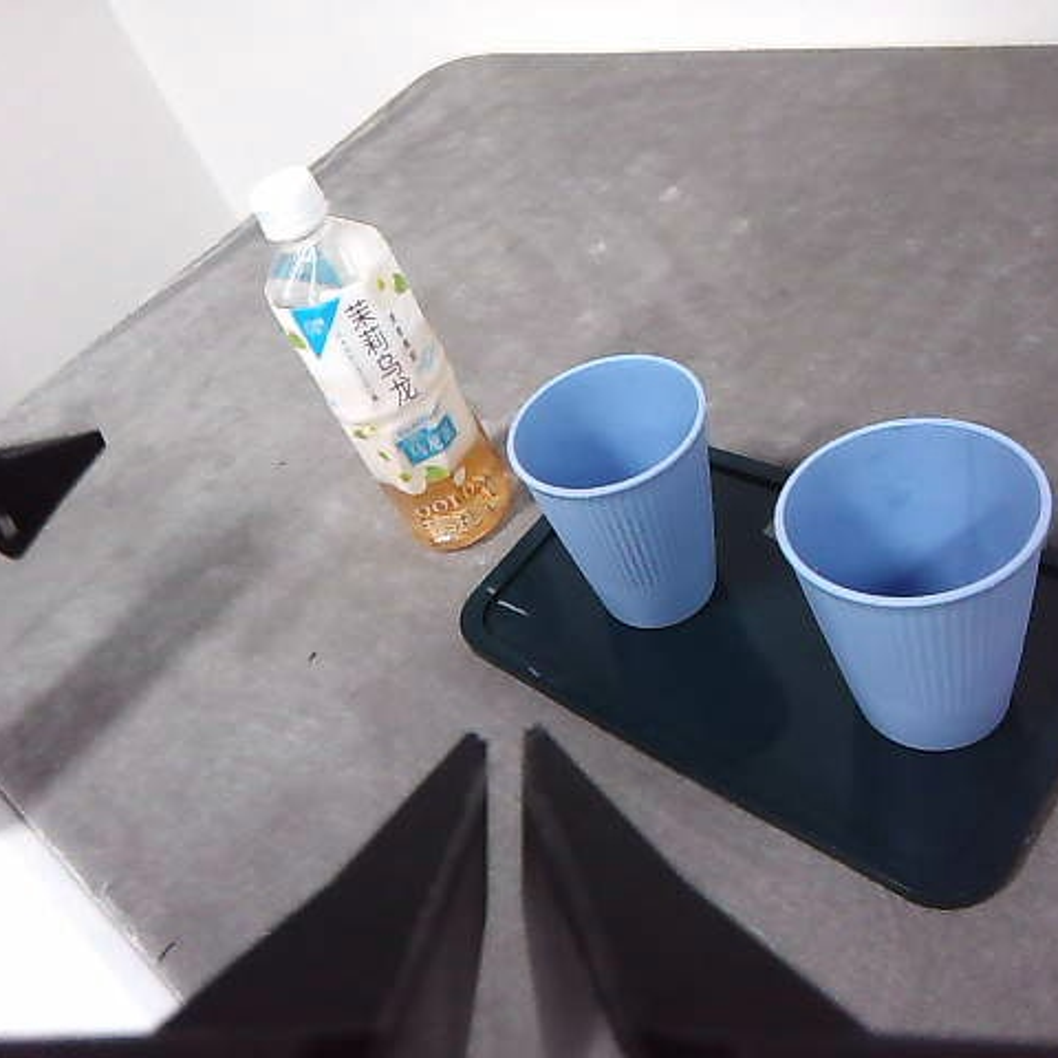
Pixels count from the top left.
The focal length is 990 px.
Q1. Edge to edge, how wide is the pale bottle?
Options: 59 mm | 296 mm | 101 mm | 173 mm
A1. 59 mm

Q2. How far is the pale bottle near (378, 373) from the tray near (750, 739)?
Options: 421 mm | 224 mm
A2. 224 mm

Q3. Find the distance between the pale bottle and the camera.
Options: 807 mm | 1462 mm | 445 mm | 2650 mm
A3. 445 mm

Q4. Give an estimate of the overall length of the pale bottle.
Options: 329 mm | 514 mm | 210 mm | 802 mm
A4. 210 mm

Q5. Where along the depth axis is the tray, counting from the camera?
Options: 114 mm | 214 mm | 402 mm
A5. 402 mm

